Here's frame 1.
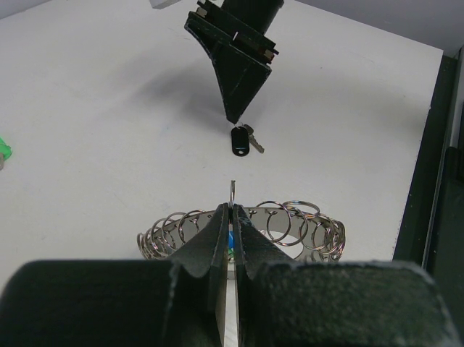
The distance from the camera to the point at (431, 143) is 40.5 cm.
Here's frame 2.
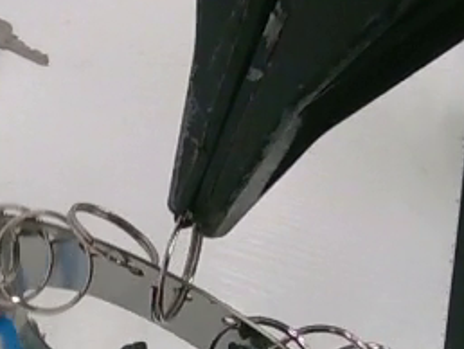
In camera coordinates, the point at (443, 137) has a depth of 44.7 cm.
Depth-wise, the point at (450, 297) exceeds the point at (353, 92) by 23.7 cm.
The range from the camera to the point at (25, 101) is 40.6 cm.
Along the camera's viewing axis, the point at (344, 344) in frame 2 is 34.1 cm out.
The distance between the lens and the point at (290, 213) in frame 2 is 38.7 cm.
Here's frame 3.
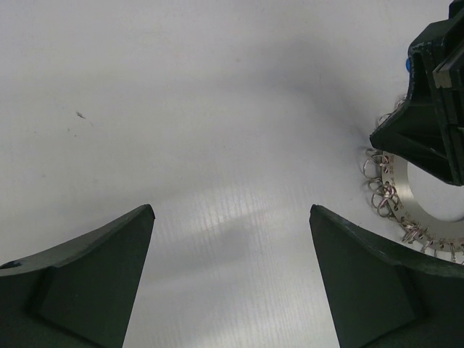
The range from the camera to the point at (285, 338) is 21.1 cm.
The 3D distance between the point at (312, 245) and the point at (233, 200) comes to 7.3 cm.
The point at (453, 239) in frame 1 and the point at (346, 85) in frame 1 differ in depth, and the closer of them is the point at (453, 239) in frame 1.
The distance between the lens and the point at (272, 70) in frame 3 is 24.8 cm.
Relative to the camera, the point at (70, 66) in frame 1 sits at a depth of 42.9 cm.
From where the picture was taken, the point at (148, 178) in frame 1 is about 32.1 cm away.
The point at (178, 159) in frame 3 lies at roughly 21.8 cm from the camera.
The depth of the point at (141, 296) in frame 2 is 14.8 cm.
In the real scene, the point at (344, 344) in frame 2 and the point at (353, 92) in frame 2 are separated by 22.9 cm, point to point.
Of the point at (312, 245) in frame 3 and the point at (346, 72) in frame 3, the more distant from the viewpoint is the point at (346, 72) in frame 3.
